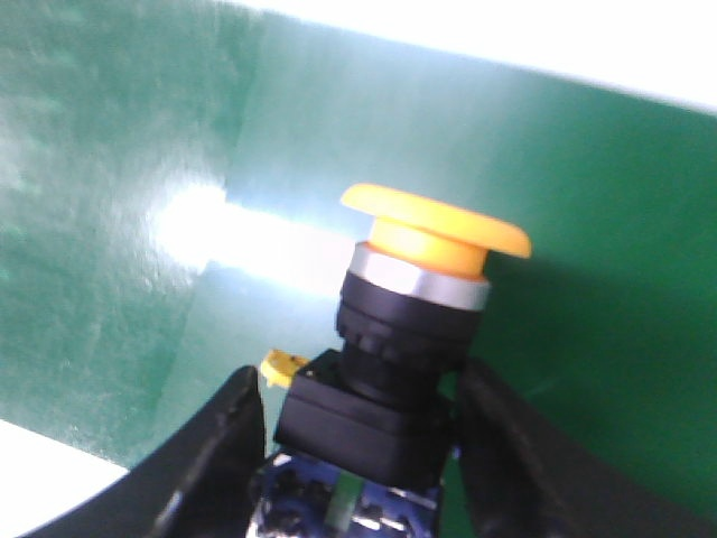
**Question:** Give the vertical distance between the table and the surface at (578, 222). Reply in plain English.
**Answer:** The surface at (578, 222) is 0 mm above the table.

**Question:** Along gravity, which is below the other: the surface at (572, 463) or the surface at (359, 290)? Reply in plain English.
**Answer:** The one that's lower is the surface at (359, 290).

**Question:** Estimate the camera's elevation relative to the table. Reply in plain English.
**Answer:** The lens's height over the table is 172 mm.

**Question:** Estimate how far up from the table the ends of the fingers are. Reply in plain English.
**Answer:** The tool tip's height over the table is 55 mm.

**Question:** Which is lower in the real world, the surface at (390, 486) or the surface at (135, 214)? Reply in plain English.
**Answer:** The one that's lower is the surface at (135, 214).

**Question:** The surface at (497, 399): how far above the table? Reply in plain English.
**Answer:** Relative to the table, the height of the surface at (497, 399) is 71 mm.

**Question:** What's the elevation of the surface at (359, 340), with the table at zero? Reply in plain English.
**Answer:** The surface at (359, 340) is 67 mm above the table.

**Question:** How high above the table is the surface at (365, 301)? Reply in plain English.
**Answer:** Relative to the table, the height of the surface at (365, 301) is 68 mm.

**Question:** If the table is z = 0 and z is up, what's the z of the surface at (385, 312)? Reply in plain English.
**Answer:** Measured up from the table, the surface at (385, 312) is at 70 mm.

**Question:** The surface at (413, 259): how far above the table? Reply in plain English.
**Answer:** The surface at (413, 259) is 66 mm above the table.

